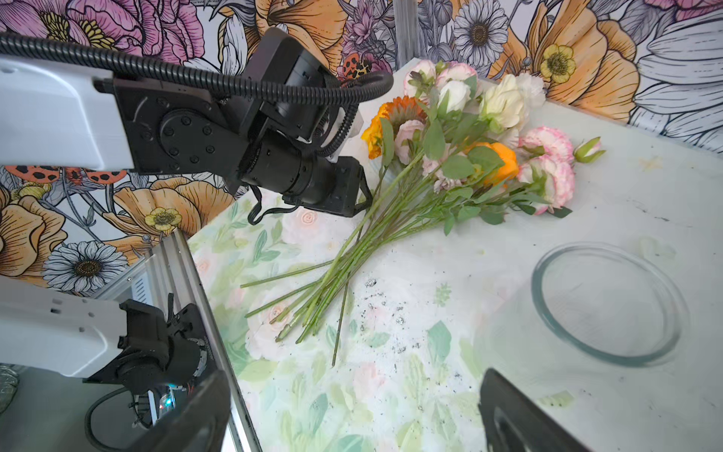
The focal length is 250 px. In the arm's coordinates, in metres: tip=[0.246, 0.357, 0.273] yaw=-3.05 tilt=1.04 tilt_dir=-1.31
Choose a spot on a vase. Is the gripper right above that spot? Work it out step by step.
Vase: pixel (610, 361)
Going straight down, the gripper lands at: (412, 398)
Error right in the picture ≈ 0.116 m
Error up in the picture ≈ 0.010 m
Picture right, in the arm's axes = (cos(yaw), sin(yaw)) = (cos(-3.05), sin(-3.05)) = (-0.996, -0.091)
Picture up, in the arm's axes = (-sin(yaw), cos(yaw)) = (0.091, -0.996)
Move = error right · picture right + error up · picture up = 0.116 · (-0.996, -0.091) + 0.010 · (0.091, -0.996) = (-0.115, -0.021) m
New position = tip + move = (0.246, 0.357) + (-0.115, -0.021) = (0.131, 0.336) m
Distance to move = √((-0.115)² + (-0.021)²) = 0.117 m
Lined up (within 0.02 m)? 0.117 ≥ 0.02, so no
